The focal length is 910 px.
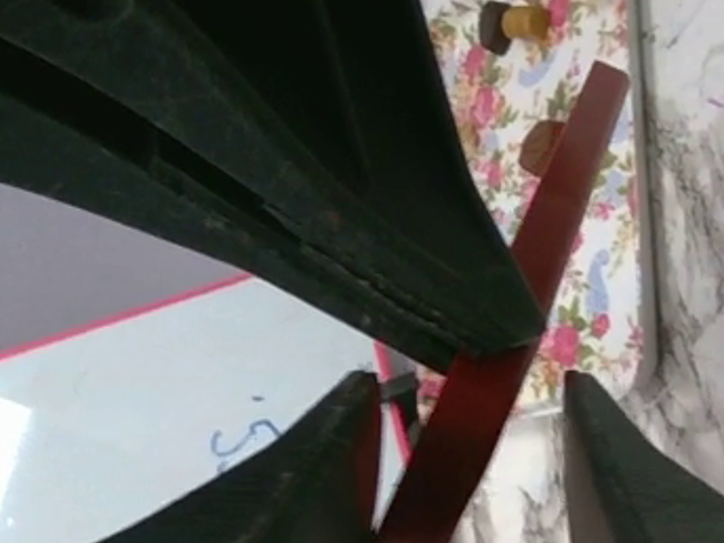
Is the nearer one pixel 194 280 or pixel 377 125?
pixel 377 125

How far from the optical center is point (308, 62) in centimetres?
13.8

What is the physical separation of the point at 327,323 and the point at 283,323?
3.3 centimetres

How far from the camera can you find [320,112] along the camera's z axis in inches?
5.37

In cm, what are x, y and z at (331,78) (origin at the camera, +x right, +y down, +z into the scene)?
(-0.4, -2.8, 13.7)

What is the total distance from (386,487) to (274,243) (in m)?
0.444

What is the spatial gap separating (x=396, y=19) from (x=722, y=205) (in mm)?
291

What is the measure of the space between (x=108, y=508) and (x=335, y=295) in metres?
0.530

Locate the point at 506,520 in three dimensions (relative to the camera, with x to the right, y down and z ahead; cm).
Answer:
(8.3, 14.3, 51.5)

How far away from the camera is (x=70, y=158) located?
125mm

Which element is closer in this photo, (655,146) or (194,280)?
(655,146)

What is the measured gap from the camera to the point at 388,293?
0.135 metres

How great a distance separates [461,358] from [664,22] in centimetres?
37.0

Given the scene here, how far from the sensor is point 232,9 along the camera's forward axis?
135 millimetres

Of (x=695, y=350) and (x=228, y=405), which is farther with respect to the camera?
(x=228, y=405)

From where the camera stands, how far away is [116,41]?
0.368ft

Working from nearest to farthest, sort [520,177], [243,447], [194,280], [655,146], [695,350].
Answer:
[695,350] → [655,146] → [520,177] → [243,447] → [194,280]

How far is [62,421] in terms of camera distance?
2.192 ft

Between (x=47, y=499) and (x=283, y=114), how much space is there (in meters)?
0.567

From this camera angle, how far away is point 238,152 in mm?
122

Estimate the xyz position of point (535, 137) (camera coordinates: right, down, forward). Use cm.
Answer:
(10.1, -7.7, 51.9)

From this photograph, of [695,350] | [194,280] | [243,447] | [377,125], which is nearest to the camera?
[377,125]

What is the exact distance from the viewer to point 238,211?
130 millimetres
